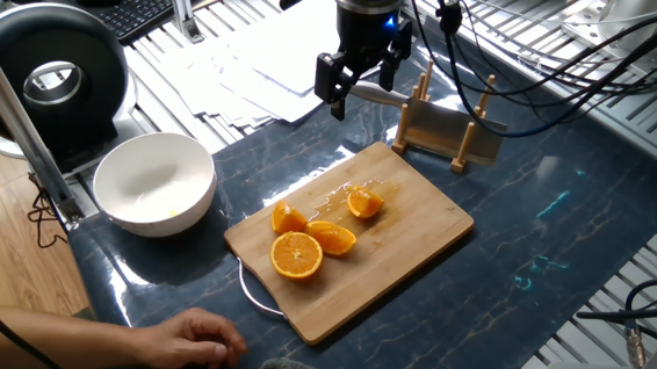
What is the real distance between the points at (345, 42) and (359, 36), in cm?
2.4
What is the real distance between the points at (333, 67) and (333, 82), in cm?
2.2
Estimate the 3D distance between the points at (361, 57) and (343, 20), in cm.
5.5
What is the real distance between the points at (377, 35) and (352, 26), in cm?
3.2
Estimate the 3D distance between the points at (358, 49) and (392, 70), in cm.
9.6
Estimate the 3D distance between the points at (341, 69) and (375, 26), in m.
0.090
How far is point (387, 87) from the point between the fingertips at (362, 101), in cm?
4.3
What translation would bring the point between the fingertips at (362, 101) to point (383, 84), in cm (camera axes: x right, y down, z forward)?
3.0, -2.8, 1.5
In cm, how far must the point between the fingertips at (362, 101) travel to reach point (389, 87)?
4.4
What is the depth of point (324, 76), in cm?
65.8
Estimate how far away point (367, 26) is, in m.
0.617
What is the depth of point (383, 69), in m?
0.748
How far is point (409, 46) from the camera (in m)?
0.723
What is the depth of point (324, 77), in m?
0.659
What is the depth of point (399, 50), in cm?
73.6
